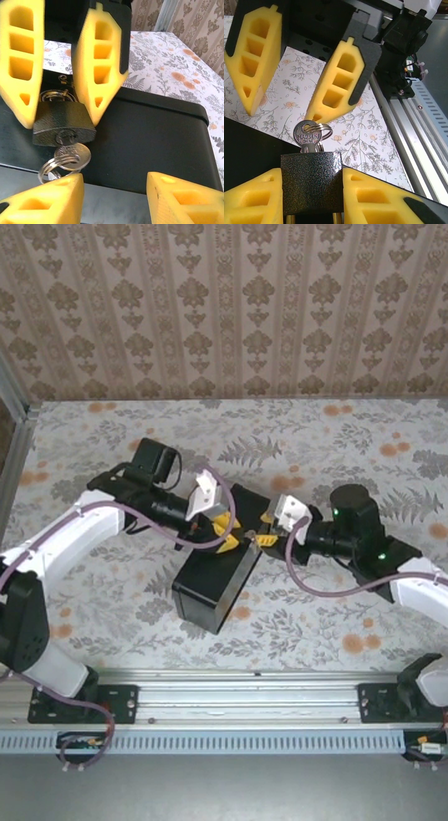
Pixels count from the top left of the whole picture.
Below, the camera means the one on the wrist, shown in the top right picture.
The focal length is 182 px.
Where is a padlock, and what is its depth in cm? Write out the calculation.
Location: (311, 182)
Opposite edges: (311, 152), (314, 213)
Size in pixels = √((314 − 311)² + (213 − 152)²) = 61 px
Physical size ≈ 2.7 cm
Distance = focal length × physical size ÷ size in pixels = 182 × 2.7 ÷ 61 = 8.1 cm
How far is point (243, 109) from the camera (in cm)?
35.0
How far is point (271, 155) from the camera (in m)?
0.115
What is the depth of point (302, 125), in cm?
10.3
